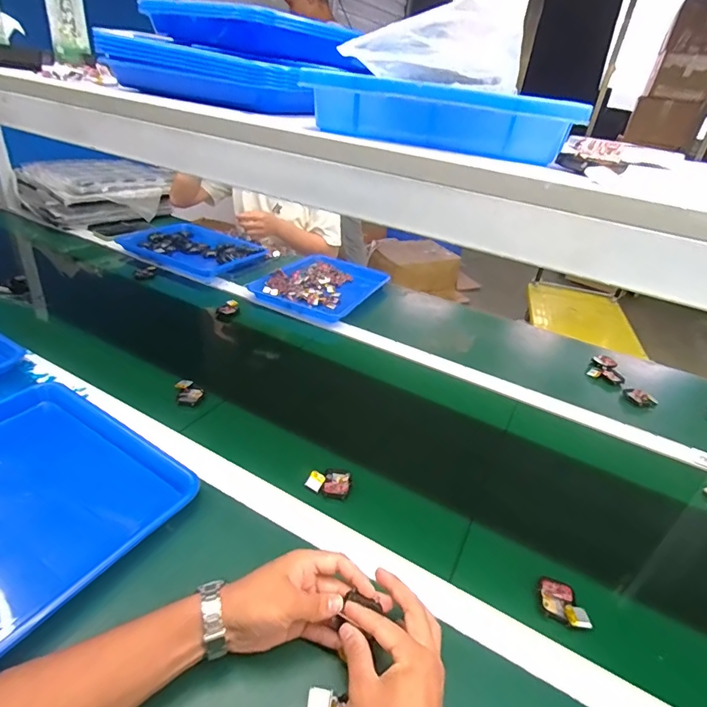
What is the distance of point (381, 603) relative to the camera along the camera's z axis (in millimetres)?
395

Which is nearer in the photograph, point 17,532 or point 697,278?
point 697,278

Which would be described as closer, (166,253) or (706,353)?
(166,253)

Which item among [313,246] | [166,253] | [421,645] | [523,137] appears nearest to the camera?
[523,137]

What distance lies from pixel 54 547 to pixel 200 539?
0.473ft

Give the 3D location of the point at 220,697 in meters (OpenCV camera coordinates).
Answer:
(-0.111, 0.287, 0.379)

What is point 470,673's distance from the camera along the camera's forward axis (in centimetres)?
42.4

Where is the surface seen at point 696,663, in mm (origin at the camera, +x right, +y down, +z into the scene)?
(329, 296, 423)

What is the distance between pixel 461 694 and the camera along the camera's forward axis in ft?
1.357

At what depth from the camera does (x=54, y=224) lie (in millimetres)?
1191

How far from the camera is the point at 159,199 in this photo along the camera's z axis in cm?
136.4

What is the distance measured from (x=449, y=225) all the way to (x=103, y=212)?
4.163ft

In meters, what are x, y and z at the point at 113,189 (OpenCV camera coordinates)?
(-0.687, -0.473, 1.265)

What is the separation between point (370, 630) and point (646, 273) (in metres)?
0.339

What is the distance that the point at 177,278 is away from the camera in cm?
105.5

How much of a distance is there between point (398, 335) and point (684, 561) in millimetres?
657

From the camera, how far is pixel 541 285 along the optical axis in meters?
2.411

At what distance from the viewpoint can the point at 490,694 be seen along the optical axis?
1.350 feet

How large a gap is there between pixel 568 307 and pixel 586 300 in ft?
0.336

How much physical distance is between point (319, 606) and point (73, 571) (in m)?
0.257

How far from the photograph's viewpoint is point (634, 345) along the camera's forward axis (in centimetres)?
201.1

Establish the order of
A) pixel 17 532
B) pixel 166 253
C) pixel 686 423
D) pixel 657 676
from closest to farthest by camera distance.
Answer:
1. pixel 657 676
2. pixel 17 532
3. pixel 686 423
4. pixel 166 253

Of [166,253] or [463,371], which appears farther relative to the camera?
[166,253]
